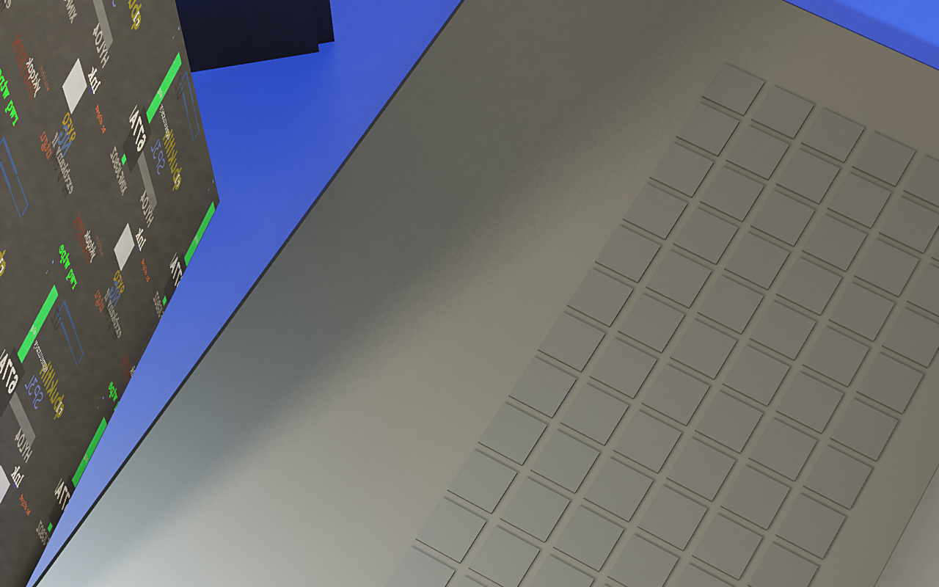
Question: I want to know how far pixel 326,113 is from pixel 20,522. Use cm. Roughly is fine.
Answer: About 19 cm.

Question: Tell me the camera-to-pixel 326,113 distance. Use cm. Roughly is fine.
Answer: About 75 cm.

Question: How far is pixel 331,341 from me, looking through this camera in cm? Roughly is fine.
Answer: About 69 cm.

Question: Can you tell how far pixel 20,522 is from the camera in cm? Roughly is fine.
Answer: About 64 cm.

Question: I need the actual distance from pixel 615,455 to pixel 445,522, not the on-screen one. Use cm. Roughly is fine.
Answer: About 6 cm.

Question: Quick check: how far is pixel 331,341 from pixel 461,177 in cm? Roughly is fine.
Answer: About 8 cm.

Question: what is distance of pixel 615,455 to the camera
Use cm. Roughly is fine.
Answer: About 67 cm.

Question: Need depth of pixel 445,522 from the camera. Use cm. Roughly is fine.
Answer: About 66 cm.

